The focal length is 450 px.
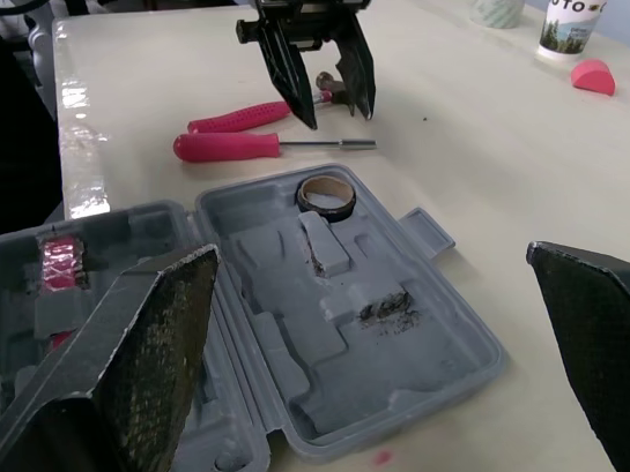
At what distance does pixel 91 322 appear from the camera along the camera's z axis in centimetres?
6.5

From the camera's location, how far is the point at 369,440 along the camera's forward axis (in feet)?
0.649

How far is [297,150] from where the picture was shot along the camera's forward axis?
0.392 meters

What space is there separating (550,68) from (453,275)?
0.429 meters

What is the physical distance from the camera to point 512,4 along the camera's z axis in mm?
647

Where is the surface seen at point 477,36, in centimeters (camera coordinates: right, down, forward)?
(24.1, -29.6, 65.5)

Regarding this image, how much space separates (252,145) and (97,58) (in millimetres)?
311

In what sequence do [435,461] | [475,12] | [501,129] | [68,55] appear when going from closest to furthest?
[435,461], [501,129], [68,55], [475,12]

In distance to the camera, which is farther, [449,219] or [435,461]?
[449,219]

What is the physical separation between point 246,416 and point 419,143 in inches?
11.48

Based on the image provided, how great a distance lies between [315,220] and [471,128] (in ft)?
0.731

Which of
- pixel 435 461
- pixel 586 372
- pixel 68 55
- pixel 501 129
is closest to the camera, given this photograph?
pixel 586 372

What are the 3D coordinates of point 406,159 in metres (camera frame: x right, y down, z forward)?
(0.079, -0.066, 0.389)

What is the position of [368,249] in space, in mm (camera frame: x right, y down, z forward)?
(34, 9, 292)

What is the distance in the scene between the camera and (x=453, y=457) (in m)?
0.206

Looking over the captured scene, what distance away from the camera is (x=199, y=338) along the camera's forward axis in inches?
3.53

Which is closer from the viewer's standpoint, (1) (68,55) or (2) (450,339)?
(2) (450,339)

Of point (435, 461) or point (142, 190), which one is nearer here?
point (435, 461)

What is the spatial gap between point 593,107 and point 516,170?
0.193 metres

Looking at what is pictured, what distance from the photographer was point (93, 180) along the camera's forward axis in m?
0.368

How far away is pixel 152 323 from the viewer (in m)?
0.068

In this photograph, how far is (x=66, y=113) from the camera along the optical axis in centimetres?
44.8
